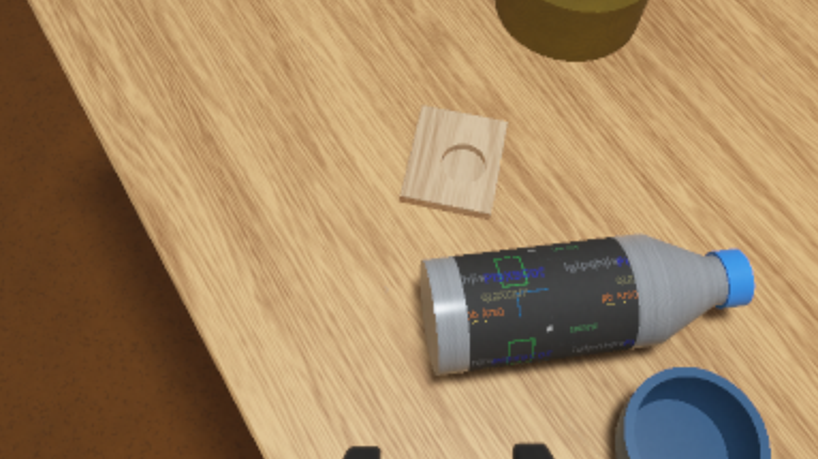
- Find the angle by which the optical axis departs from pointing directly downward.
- about 26°
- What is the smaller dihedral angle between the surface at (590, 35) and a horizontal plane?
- about 90°
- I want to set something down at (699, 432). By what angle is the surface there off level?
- about 0°
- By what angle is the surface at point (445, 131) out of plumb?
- about 90°
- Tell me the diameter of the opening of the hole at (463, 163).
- about 2.7 cm
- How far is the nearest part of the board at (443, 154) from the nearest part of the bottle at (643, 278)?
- about 3.8 cm
